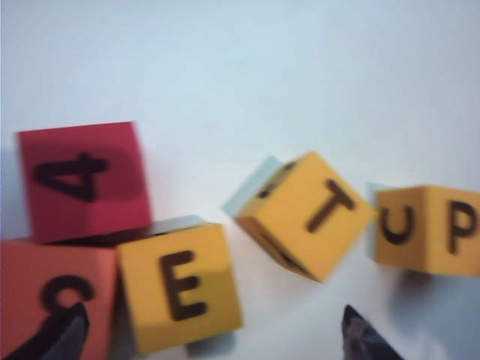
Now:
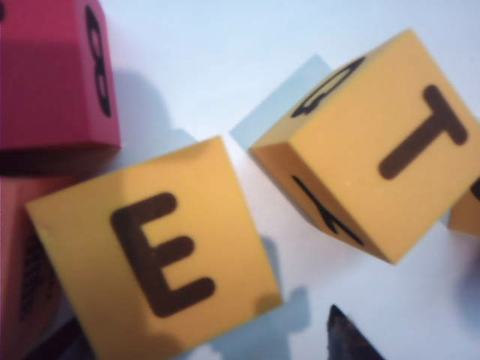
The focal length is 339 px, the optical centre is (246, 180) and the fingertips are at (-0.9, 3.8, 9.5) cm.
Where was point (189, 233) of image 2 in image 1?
[196, 274]
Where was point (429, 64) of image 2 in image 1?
[327, 168]
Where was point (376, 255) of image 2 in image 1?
[312, 278]
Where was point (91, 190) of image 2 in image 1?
[147, 247]
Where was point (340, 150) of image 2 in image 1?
[283, 219]
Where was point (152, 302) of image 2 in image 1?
[172, 311]
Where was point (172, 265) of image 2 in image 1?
[184, 291]
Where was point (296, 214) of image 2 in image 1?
[268, 259]
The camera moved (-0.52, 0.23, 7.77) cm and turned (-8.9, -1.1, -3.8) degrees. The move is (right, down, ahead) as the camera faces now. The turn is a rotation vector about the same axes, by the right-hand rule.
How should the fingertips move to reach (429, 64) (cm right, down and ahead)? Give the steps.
In image 1: (327, 168)
Lens distortion: small
Corrected for the turn = (327, 168) rotated by (8.9, 1.1, 3.8) degrees = (338, 120)
Parallax in x = 338 − 429 = -91 px
Pixels from centre = 338 − 246 = 92 px
Depth = (focal length × move right − pixels from centre × move ahead) ÷ parallax = (339 × (-0.52) − 92 × 7.77) ÷ (-91) = (-176.28 − 714.84) ÷ (-91) = -891.12 ÷ (-91) = 9.8 cm
Right of the camera = (x − centre x) × depth ÷ focal length = (429 − 246) × 9.8 ÷ 339 = 5.3 cm
Down from the camera = (y − centre y) × depth ÷ focal length = (64 − 180) × 9.8 ÷ 339 = -3.4 cm
From the fingertips = (right, down, depth) − fingertips = (5.3, -3.4, 9.8) − (-0.9, 3.8, 9.5) = (6.2, -7.2, 0.3) cm
Is that point where the fingertips would close? no
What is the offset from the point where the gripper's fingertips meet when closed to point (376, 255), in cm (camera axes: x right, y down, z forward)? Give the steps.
In image 1: (312, 278)
Lens distortion: small
Corrected for the turn = (312, 278) rotated by (8.9, 1.1, 3.8) degrees = (312, 227)
Parallax in x = 312 − 376 = -64 px
Pixels from centre = 312 − 246 = 66 px
Depth = (focal length × move right − pixels from centre × move ahead) ÷ parallax = (339 × (-0.52) − 66 × 7.77) ÷ (-64) = (-176.28 − 512.82) ÷ (-64) = -689.1 ÷ (-64) = 10.8 cm
Right of the camera = (x − centre x) × depth ÷ focal length = (376 − 246) × 10.8 ÷ 339 = 4.1 cm
Down from the camera = (y − centre y) × depth ÷ focal length = (255 − 180) × 10.8 ÷ 339 = 2.4 cm
From the fingertips = (right, down, depth) − fingertips = (4.1, 2.4, 10.8) − (-0.9, 3.8, 9.5) = (5.0, -1.4, 1.3) cm
Is that point where the fingertips would close? no
